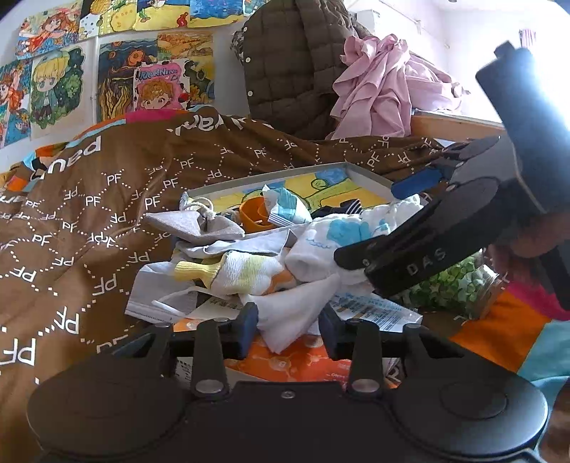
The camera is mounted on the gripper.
Question: How far apart are the surface at x=212, y=270 and the surface at x=371, y=139 in real space, point to point? I need it in cm.
Answer: 52.9 cm.

Question: How far apart are the surface at x=310, y=414 and the surface at x=414, y=217 in real space, point to point? I need it in cm.
Answer: 12.4 cm.

Question: How far apart are the surface at x=366, y=99 and the surface at x=333, y=374 in real space, point to point? I need it in cm.
Answer: 64.8 cm.

Question: Okay, the surface at x=310, y=414 versus the surface at x=366, y=99: which one's closer to the camera?
Answer: The surface at x=310, y=414.

Question: Give the depth of the surface at x=371, y=139 relative to the camera. I need it in cm.
Answer: 56.5 cm.

Question: What distance separates the surface at x=333, y=374 from the camera? I need it in cm.
Answer: 12.7 cm.

